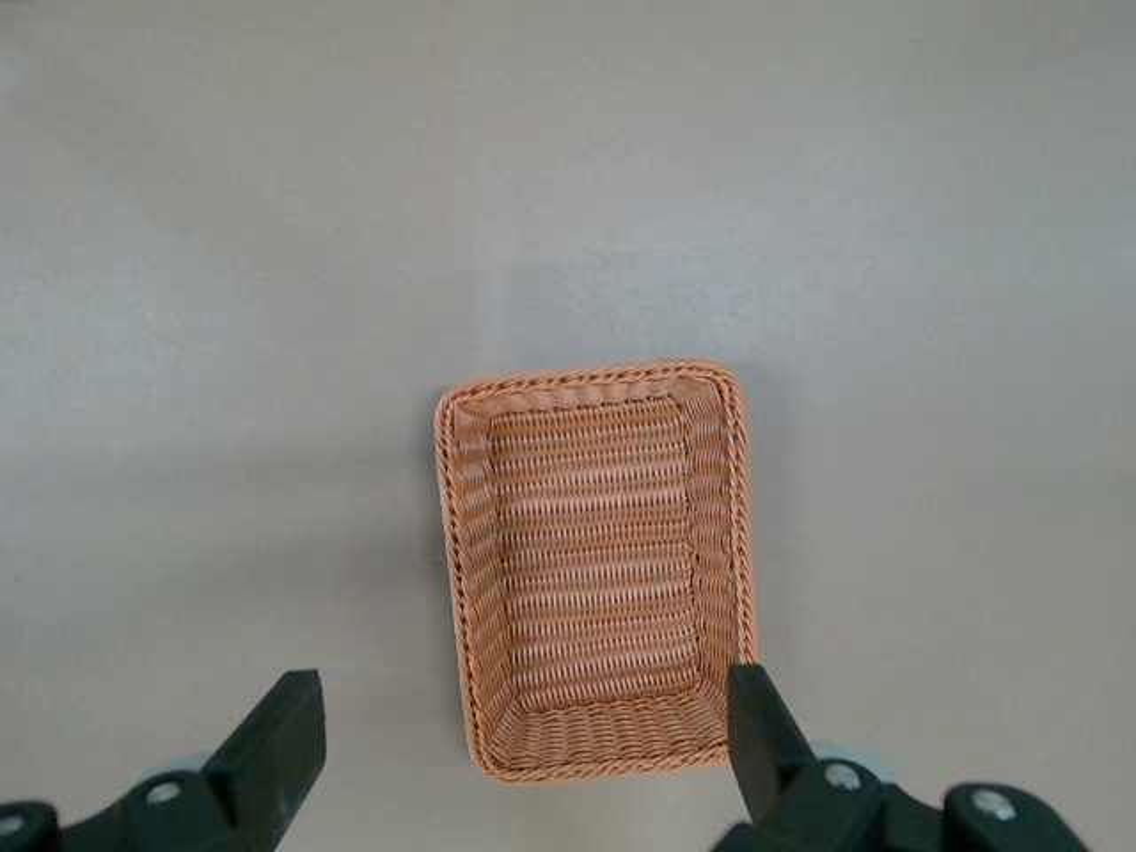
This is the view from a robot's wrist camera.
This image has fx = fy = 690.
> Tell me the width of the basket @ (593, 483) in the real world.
0.242 metres.
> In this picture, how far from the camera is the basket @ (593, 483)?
0.597 metres.
